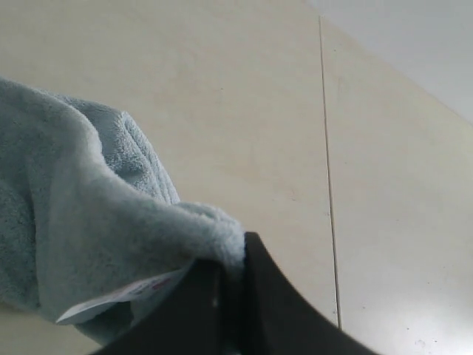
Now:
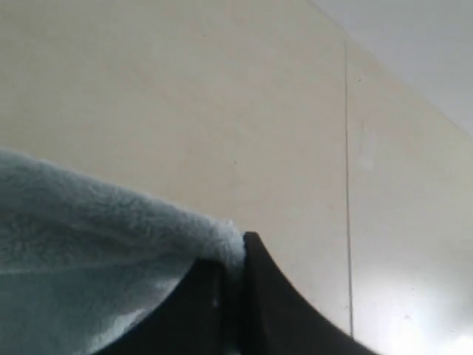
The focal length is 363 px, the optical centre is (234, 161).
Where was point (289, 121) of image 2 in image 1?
[269, 68]
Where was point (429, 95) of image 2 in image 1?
[407, 67]
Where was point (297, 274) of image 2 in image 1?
[282, 179]
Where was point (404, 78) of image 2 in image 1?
[380, 52]
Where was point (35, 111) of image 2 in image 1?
[62, 27]
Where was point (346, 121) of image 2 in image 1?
[324, 77]
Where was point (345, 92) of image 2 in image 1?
[322, 55]
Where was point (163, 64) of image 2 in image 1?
[158, 12]
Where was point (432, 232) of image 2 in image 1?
[422, 179]
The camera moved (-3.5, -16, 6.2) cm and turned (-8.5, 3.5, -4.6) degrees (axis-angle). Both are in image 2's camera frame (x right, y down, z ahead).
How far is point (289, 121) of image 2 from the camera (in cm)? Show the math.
Same point in image 1: (269, 68)
Lens distortion: small
Corrected for the turn = (269, 68) rotated by (8.5, -3.5, 4.6) degrees = (258, 11)
Shift in y = 11 − 121 = -110 px
Pixels from centre = 11 − 161 = -150 px
Depth = (focal length × move down − pixels from centre × move ahead) ÷ shift = (363 × (-16) − (-150) × 6.2) ÷ (-110) = (-5808 − (-930)) ÷ (-110) = -4878 ÷ (-110) = 44.3 cm
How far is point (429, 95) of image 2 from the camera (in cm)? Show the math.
Same point in image 1: (407, 67)
Lens distortion: small
Corrected for the turn = (407, 67) rotated by (8.5, -3.5, 4.6) degrees = (397, 24)
Shift in y = 24 − 95 = -71 px
Pixels from centre = 24 − 161 = -137 px
Depth = (focal length × move down − pixels from centre × move ahead) ÷ shift = (363 × (-16) − (-137) × 6.2) ÷ (-71) = (-5808 − (-849.4)) ÷ (-71) = -4958.6 ÷ (-71) = 69.8 cm
